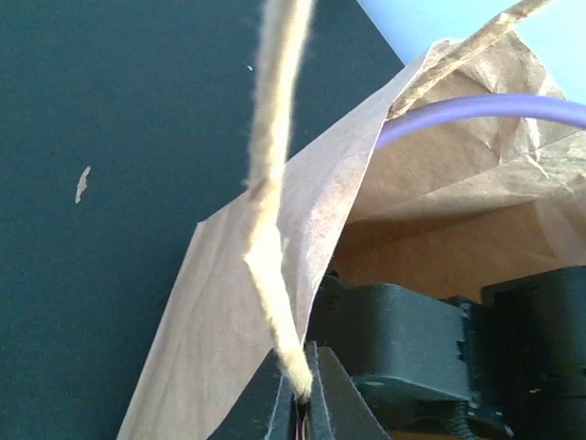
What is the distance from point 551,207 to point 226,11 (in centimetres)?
51.4

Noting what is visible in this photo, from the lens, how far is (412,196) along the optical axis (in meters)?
0.234

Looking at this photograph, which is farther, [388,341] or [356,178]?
[388,341]

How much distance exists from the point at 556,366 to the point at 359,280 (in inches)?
6.73

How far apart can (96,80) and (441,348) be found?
43.1cm

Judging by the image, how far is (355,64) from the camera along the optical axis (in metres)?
0.660

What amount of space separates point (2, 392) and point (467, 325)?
0.319m

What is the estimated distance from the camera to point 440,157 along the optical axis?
20.7cm

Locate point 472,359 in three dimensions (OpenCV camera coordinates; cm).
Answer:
(7.4, 5.8, 16.9)

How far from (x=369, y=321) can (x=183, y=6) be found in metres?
0.525

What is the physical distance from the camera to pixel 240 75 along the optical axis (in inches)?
21.05

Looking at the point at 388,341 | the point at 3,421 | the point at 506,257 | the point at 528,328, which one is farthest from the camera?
the point at 3,421

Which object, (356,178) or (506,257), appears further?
(506,257)

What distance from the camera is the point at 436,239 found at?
26.3cm

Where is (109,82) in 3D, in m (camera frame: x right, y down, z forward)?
(-0.195, -0.146, 0.444)

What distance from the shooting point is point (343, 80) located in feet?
2.057

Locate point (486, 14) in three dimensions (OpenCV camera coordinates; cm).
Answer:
(30.8, -32.6, 65.3)

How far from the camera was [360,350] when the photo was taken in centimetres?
15.2

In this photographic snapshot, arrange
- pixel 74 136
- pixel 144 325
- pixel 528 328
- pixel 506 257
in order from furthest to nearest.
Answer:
pixel 74 136
pixel 144 325
pixel 506 257
pixel 528 328

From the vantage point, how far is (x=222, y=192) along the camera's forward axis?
45.2 centimetres

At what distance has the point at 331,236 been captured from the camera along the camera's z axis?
108mm

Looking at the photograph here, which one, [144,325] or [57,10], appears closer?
[144,325]

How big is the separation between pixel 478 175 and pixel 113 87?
15.24 inches
